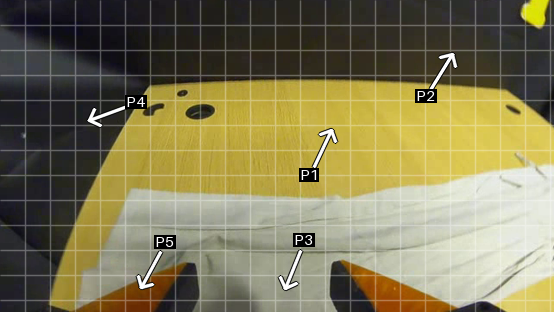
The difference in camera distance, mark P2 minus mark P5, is 46.1 centimeters.
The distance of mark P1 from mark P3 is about 30.9 centimeters.
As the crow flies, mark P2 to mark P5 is 78.5 centimeters.
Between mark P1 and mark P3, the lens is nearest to mark P3.
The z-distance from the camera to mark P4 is 54.2 centimeters.
